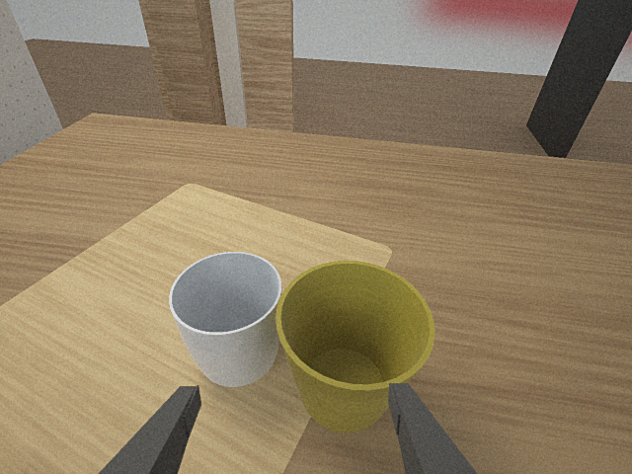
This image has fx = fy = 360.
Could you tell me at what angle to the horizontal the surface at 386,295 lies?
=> about 80°
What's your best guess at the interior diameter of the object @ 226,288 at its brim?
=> about 2.7 inches
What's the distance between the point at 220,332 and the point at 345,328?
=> about 4.0 inches
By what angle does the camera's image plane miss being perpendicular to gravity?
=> about 50°
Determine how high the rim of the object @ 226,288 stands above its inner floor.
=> about 2.7 inches
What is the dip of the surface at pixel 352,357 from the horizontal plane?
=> about 0°
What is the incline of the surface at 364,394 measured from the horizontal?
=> about 82°
